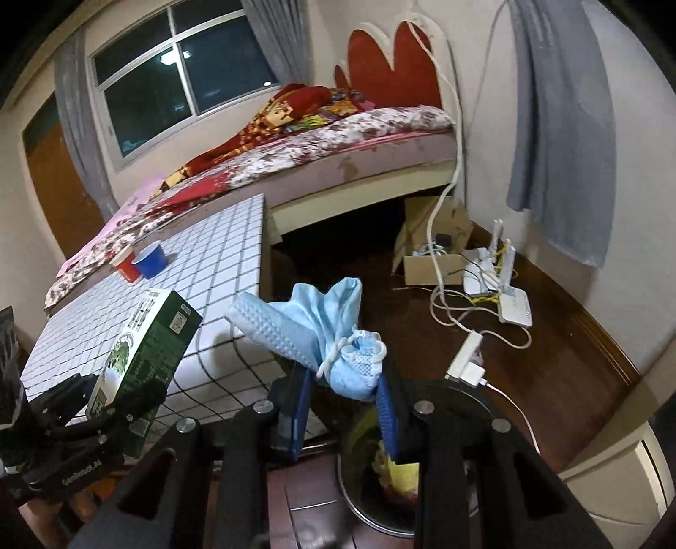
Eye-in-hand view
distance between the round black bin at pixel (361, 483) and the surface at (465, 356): 39.0 cm
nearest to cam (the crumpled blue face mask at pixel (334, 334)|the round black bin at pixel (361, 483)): the crumpled blue face mask
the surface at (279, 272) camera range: 76.3 cm
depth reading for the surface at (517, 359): 56.9 cm
